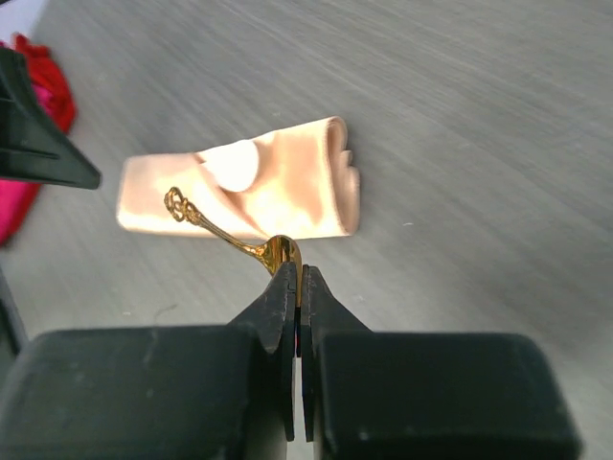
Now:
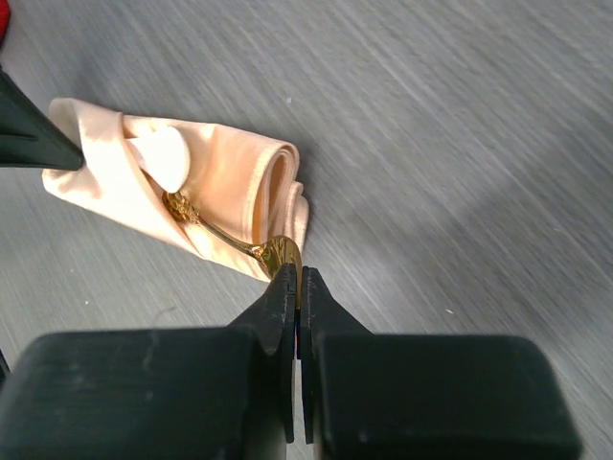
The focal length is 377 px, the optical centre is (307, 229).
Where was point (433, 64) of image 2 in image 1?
[367, 69]
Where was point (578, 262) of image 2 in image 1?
[485, 163]
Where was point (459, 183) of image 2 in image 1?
[397, 136]
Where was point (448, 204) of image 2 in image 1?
[393, 151]
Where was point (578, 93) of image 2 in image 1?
[456, 62]
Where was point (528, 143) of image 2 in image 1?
[434, 99]
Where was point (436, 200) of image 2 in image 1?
[384, 151]
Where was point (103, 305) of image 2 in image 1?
[141, 312]
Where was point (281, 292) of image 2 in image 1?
on the gripper
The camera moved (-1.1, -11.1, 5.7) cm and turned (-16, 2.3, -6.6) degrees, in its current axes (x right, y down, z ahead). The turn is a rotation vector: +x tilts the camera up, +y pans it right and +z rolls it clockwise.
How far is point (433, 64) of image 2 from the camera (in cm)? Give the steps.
Same point in image 1: (367, 69)
Lens distortion: small
With the camera's turn undone = (367, 69) rotated by (16, -2.3, 6.6) degrees = (389, -65)
Parallax in y = -65 - 64 = -129 px
Pixels from centre = -65 - 229 = -294 px
Depth = (focal length × move down - pixels from centre × move ahead) / parallax = (377 × (-11.1) - (-294) × 5.7) / (-129) = (-4184.7 - (-1675.8)) / (-129) = -2508.9 / (-129) = 19.4 cm
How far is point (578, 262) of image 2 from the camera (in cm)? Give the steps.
Same point in image 1: (485, 163)
Lens distortion: small
With the camera's turn undone = (485, 163) rotated by (16, -2.3, 6.6) degrees = (494, 71)
Parallax in y = 71 - 262 = -191 px
Pixels from centre = 71 - 229 = -158 px
Depth = (focal length × move down - pixels from centre × move ahead) / parallax = (377 × (-11.1) - (-158) × 5.7) / (-191) = (-4184.7 - (-900.6)) / (-191) = -3284.1 / (-191) = 17.2 cm
